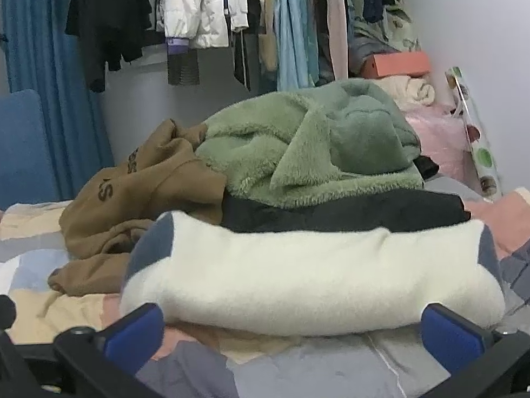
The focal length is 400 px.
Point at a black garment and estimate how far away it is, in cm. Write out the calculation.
Pixel: (341, 207)
Endpoints: (222, 211), (464, 210)
Size in pixels = sqrt((464 - 222)^2 + (211 - 210)^2) = 242 px
Actual size ≈ 46.5 cm
Depth = focal length * actual size / size in pixels = 400 * 46.5 / 242 = 76.9 cm
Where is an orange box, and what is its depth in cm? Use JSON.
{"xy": [395, 63], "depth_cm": 218.1}
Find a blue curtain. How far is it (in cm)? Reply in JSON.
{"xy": [38, 39], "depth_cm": 208.5}
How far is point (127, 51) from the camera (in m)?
1.698
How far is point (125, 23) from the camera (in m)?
1.491
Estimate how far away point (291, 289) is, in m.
0.468
